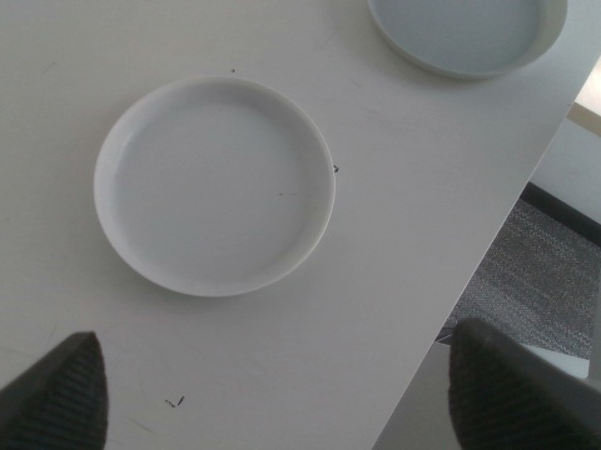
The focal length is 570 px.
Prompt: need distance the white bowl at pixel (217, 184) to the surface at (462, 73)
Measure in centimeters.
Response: About 22.6 centimeters apart.

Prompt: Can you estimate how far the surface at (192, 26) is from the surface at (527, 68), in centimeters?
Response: 29.3 centimeters or so.

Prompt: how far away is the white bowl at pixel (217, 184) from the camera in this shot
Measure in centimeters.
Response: That's 42.6 centimeters.

